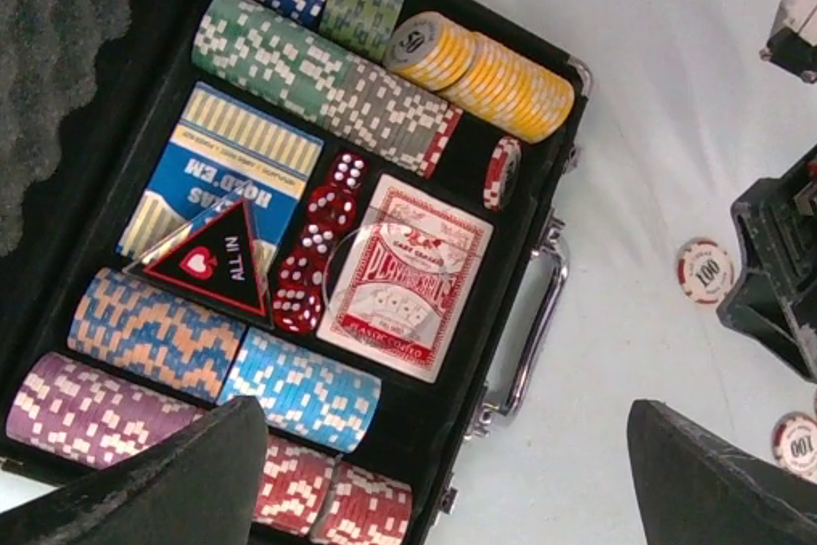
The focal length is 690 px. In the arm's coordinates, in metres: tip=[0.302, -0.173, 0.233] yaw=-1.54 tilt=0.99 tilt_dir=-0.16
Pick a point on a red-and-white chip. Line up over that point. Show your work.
Red-and-white chip: at (362, 524)
Going straight down, the gripper lands at: (335, 396)
Offset right in the image: about 0.013 m
Offset up in the image: about -0.059 m
Image right, in the arm's axes = (cos(yaw), sin(yaw)) = (cos(-1.54), sin(-1.54)) = (0.031, -1.000)
Image up, in the arm's axes = (-sin(yaw), cos(yaw)) = (1.000, 0.031)
Move = offset right * image right + offset up * image up = 0.013 * (0.031, -1.000) + (-0.059) * (1.000, 0.031) = (-0.059, -0.015) m
Goal = tip + move = (0.302, -0.173) + (-0.059, -0.015) = (0.243, -0.188) m
Distance to move = sqrt((-0.059)^2 + (-0.015)^2) = 0.061 m
Lined up before moving (within 0.02 m)? 0.061 >= 0.02, so no
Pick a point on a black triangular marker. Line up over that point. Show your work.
Black triangular marker: at (206, 267)
Going straight down, the gripper lands at: (335, 396)
Offset right in the image: about -0.058 m
Offset up in the image: about 0.059 m
Image right, in the arm's axes = (cos(yaw), sin(yaw)) = (cos(-1.54), sin(-1.54)) = (0.031, -1.000)
Image up, in the arm's axes = (-sin(yaw), cos(yaw)) = (1.000, 0.031)
Move = offset right * image right + offset up * image up = -0.058 * (0.031, -1.000) + 0.059 * (1.000, 0.031) = (0.057, 0.060) m
Goal = tip + move = (0.302, -0.173) + (0.057, 0.060) = (0.359, -0.113) m
Distance to move = sqrt(0.057^2 + 0.060^2) = 0.083 m
Lined up before moving (within 0.02 m)? 0.083 >= 0.02, so no
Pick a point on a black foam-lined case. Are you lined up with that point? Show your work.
Black foam-lined case: at (78, 206)
Going straight down, the gripper lands at: (335, 396)
Offset right in the image: about -0.113 m
Offset up in the image: about 0.083 m
Image right, in the arm's axes = (cos(yaw), sin(yaw)) = (cos(-1.54), sin(-1.54)) = (0.031, -1.000)
Image up, in the arm's axes = (-sin(yaw), cos(yaw)) = (1.000, 0.031)
Move = offset right * image right + offset up * image up = -0.113 * (0.031, -1.000) + 0.083 * (1.000, 0.031) = (0.079, 0.116) m
Goal = tip + move = (0.302, -0.173) + (0.079, 0.116) = (0.381, -0.057) m
Distance to move = sqrt(0.079^2 + 0.116^2) = 0.140 m
Lined up (within 0.02 m)? 0.140 >= 0.02, so no
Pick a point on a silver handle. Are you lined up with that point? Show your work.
Silver handle: at (552, 248)
Going straight down, the gripper lands at: (335, 396)
Offset right in the image: about 0.122 m
Offset up in the image: about 0.080 m
Image right, in the arm's axes = (cos(yaw), sin(yaw)) = (cos(-1.54), sin(-1.54)) = (0.031, -1.000)
Image up, in the arm's axes = (-sin(yaw), cos(yaw)) = (1.000, 0.031)
Move = offset right * image right + offset up * image up = 0.122 * (0.031, -1.000) + 0.080 * (1.000, 0.031) = (0.084, -0.120) m
Goal = tip + move = (0.302, -0.173) + (0.084, -0.120) = (0.386, -0.293) m
Distance to move = sqrt(0.084^2 + (-0.120)^2) = 0.146 m
Lined up (within 0.02 m)? 0.146 >= 0.02, so no
